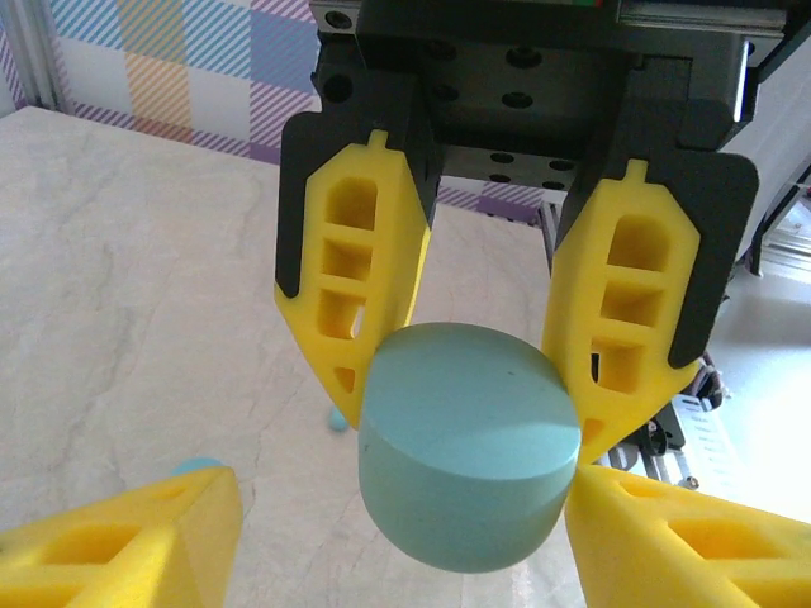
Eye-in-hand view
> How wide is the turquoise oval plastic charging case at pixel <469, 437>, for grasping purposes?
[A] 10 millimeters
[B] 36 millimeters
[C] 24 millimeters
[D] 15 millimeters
B
